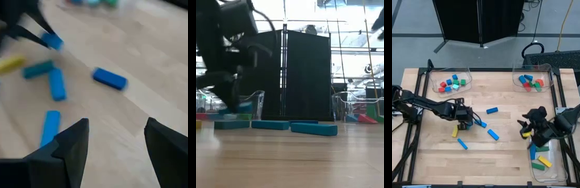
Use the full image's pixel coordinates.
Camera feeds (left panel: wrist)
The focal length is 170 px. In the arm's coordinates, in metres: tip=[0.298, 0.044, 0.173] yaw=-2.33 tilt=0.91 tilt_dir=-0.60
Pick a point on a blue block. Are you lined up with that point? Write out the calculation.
Blue block: pixel (52, 41)
Spot straight below the gripper: (132, 166)
Gap right in the picture ≈ -0.148 m
Gap up in the picture ≈ 0.248 m
Picture right, in the arm's axes = (cos(yaw), sin(yaw)) = (cos(-2.33), sin(-2.33)) = (-0.688, -0.725)
Picture up, in the arm's axes = (-sin(yaw), cos(yaw)) = (0.725, -0.688)
Move = gap right * picture right + gap up * picture up = -0.148 * (-0.688, -0.725) + 0.248 * (0.725, -0.688) = (0.282, -0.063) m
New position = tip + move = (0.298, 0.044) + (0.282, -0.063) = (0.580, -0.019) m
Distance to move = sqrt(0.282^2 + (-0.063)^2) = 0.289 m
Lined up (within 0.02 m)? 0.289 >= 0.02, so no
